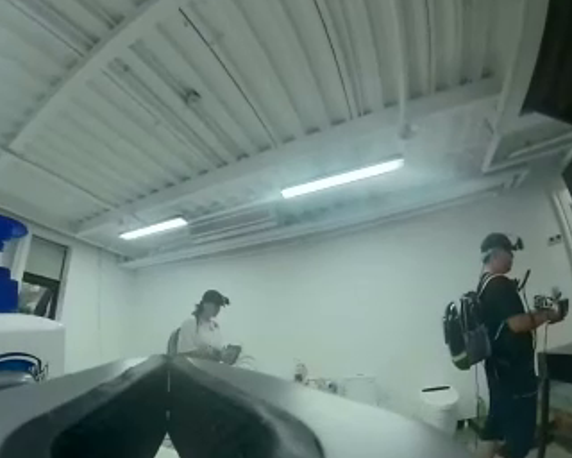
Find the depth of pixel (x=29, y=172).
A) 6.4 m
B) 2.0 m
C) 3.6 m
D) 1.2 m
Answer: B) 2.0 m
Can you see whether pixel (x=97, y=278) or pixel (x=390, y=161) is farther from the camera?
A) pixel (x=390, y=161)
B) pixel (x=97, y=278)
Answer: B) pixel (x=97, y=278)
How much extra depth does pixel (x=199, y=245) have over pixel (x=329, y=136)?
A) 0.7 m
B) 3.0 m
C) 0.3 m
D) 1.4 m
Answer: D) 1.4 m
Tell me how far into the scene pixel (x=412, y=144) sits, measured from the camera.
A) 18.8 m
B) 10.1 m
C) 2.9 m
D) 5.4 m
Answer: C) 2.9 m
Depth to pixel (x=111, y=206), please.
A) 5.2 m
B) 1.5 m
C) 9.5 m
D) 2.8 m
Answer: D) 2.8 m
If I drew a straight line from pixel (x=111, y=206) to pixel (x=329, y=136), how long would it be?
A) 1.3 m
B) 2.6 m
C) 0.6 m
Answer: B) 2.6 m
